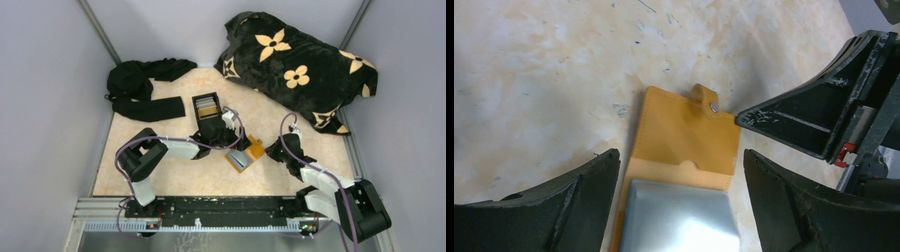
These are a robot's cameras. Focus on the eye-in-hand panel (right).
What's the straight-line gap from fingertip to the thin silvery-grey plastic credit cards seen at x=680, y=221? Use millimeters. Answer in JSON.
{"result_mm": 53}
